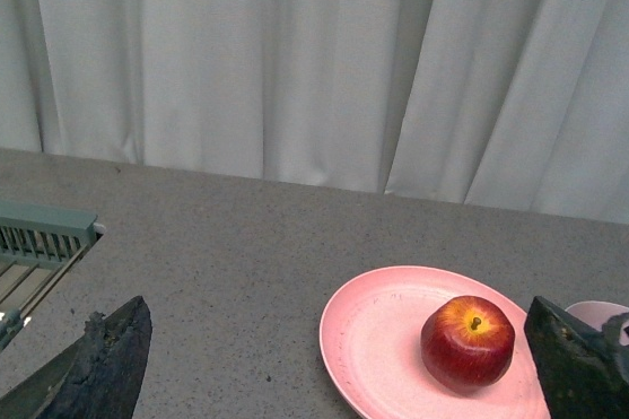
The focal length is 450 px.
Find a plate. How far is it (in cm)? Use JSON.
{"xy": [374, 317], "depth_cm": 48.6}
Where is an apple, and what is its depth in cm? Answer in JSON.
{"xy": [469, 335], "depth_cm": 37.9}
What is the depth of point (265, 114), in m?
0.70
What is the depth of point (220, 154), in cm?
73.7
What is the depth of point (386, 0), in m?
0.57
